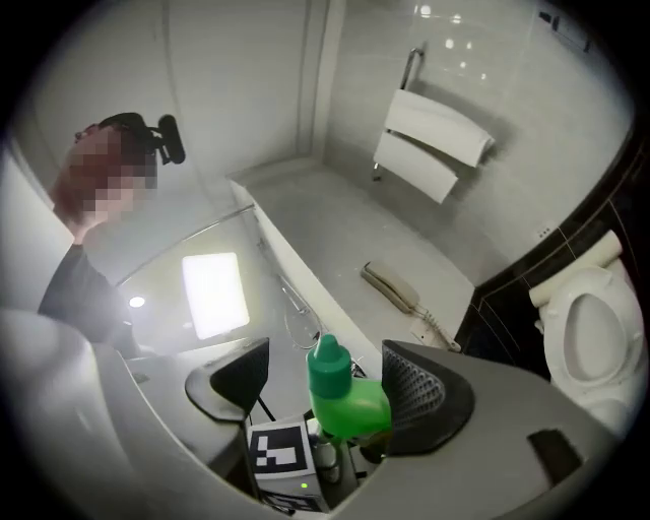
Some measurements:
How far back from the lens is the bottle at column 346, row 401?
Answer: About 8.6 cm.
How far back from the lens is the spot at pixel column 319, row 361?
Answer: About 8.8 cm.
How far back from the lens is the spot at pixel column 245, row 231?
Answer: About 110.2 cm.
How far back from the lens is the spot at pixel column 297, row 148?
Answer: About 87.9 cm.
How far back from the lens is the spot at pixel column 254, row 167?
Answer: About 79.5 cm.
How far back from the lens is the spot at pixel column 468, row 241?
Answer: About 52.7 cm.
